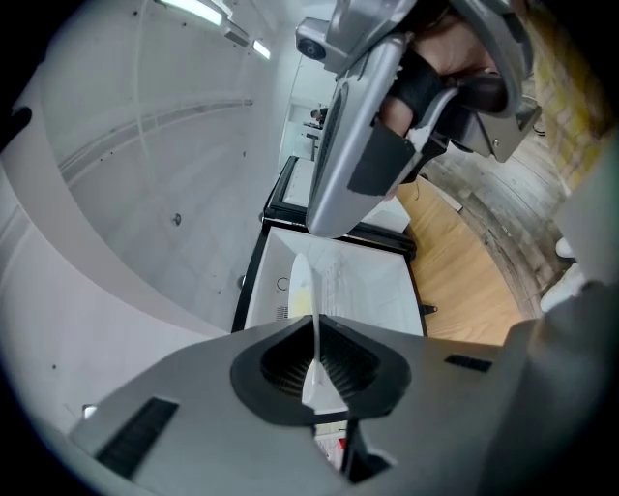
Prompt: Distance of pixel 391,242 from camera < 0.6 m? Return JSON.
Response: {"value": true}

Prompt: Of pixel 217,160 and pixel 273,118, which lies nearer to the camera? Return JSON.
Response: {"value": "pixel 217,160"}

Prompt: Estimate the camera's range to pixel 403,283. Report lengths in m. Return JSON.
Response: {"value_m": 0.39}

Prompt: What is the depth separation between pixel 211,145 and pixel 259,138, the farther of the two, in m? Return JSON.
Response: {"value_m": 1.36}

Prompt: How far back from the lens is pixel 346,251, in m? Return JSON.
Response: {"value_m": 0.39}

